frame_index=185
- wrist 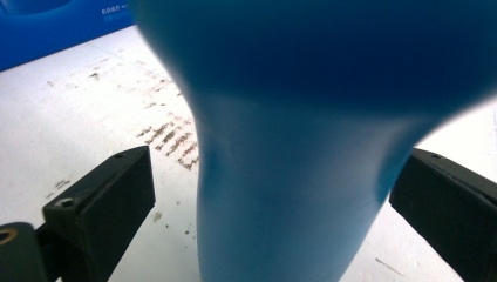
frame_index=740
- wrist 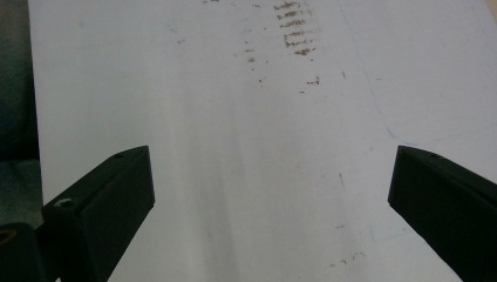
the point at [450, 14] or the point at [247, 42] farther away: point at [450, 14]
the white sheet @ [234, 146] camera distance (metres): 0.219
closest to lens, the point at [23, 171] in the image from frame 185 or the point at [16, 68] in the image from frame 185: point at [23, 171] in the image from frame 185
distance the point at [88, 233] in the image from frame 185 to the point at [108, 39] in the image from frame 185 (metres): 0.342
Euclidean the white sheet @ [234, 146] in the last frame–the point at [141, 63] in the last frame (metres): 0.109
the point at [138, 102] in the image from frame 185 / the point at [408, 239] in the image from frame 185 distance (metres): 0.238
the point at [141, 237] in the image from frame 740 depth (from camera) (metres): 0.191
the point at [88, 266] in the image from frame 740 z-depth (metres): 0.061
